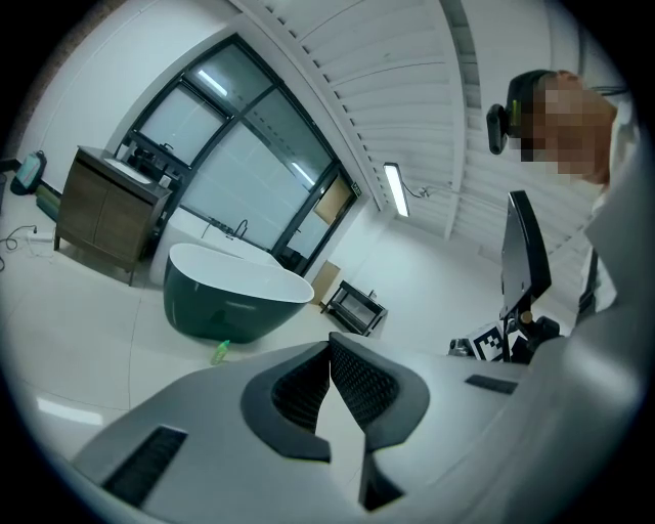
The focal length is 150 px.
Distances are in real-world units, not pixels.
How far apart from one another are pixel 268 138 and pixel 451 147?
2249 mm

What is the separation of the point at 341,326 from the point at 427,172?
312.3 centimetres

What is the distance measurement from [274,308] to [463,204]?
2818mm

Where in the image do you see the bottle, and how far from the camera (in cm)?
(220, 352), 75.9 cm

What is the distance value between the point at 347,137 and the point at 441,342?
362.9cm

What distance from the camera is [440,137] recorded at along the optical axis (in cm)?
124.4

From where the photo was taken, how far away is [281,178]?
203.5cm

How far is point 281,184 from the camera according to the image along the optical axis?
2083 millimetres

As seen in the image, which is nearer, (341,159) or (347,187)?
(341,159)

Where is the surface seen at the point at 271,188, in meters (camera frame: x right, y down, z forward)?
(-0.823, -1.016, 2.014)

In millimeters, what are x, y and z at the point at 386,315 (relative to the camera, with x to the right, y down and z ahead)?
(1102, 1085, 2799)

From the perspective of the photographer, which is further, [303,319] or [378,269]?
[378,269]

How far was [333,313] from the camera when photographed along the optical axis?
129.04 inches

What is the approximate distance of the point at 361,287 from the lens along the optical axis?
3.242 metres

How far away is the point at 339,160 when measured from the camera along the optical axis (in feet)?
8.029

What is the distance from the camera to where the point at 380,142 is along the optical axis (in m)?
1.884

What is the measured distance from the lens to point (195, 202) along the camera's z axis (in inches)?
56.53

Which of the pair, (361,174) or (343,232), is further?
(343,232)
